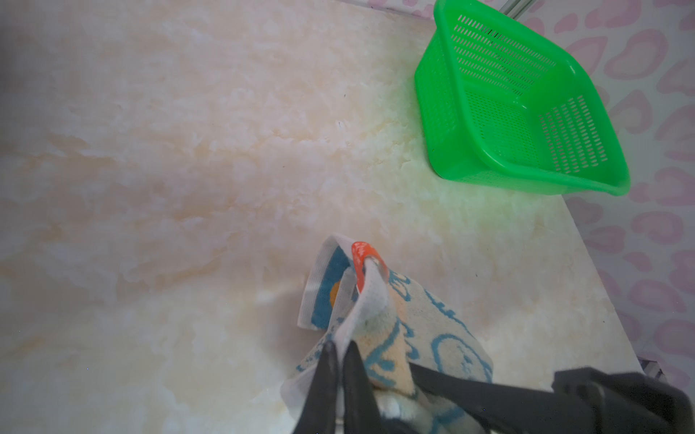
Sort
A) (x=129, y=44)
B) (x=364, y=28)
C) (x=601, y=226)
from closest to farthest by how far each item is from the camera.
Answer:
(x=129, y=44)
(x=364, y=28)
(x=601, y=226)

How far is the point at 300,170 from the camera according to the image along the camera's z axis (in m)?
0.281

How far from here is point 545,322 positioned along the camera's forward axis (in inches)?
14.55

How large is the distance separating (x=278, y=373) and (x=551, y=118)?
63.8cm

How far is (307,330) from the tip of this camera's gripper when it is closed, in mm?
152

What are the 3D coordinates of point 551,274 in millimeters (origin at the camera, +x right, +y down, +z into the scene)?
(358, 91, 407)

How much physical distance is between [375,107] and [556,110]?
405mm

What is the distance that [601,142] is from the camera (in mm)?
427

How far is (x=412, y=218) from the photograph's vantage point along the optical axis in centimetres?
32.5

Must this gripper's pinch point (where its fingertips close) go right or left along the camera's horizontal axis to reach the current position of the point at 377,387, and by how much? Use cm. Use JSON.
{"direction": "right", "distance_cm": 1.9}

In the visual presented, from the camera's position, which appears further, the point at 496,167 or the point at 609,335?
the point at 609,335

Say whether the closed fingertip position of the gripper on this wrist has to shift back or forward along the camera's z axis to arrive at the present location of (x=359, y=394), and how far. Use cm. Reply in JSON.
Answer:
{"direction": "back", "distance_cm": 2.8}

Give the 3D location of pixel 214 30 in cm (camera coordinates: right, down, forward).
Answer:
(-14.7, -20.7, 28.9)

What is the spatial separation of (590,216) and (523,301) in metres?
0.314

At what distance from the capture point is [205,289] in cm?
21.3

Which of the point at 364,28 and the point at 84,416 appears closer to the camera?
the point at 84,416

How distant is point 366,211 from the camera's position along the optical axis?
0.300 m

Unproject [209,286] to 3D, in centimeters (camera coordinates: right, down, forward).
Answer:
(-11.3, 5.8, 21.4)

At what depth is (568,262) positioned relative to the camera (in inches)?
17.13

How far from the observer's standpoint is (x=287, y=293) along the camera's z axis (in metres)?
0.237

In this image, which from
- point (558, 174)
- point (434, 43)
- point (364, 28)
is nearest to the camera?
point (558, 174)

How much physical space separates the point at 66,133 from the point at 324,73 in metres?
0.276

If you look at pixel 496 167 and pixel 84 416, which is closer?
pixel 84 416

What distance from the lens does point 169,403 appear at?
183mm

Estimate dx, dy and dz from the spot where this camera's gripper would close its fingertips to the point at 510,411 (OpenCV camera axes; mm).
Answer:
(72, 25, 7)

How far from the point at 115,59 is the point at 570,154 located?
0.695 meters

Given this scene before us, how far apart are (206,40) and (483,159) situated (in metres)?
0.343
